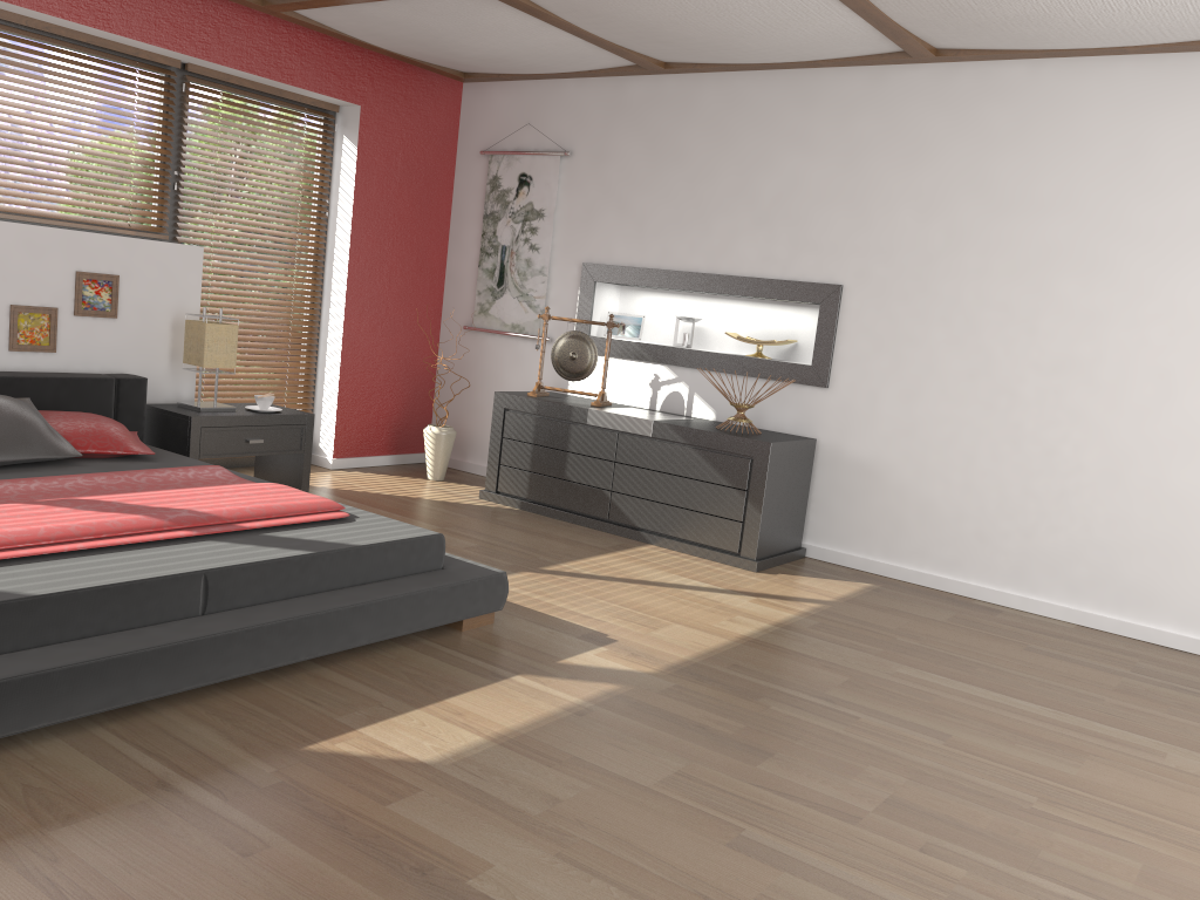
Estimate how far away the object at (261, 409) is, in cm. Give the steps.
Edges: (244, 408), (283, 410)
Actual span ≈ 19.4 cm
Apparent span = √((283 - 244)² + (410 - 408)²) = 39 px
Focal length ≈ 1040 px
Distance from the camera = focal length · actual span / apparent span = 1040 · 19.4 / 39 = 517.3 cm
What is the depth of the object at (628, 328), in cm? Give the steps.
Edges: (613, 318), (643, 318)
Actual span ≈ 17.7 cm
Apparent span = 643 - 613 = 30 px
Distance from the camera = focal length · actual span / apparent span = 1040 · 17.7 / 30 = 613.6 cm
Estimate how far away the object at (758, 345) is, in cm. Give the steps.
Edges: (725, 334), (796, 342)
Actual span ≈ 37.7 cm
Apparent span = √((796 - 725)² + (342 - 334)²) = 71 px
Distance from the camera = focal length · actual span / apparent span = 1040 · 37.7 / 71 = 552.2 cm
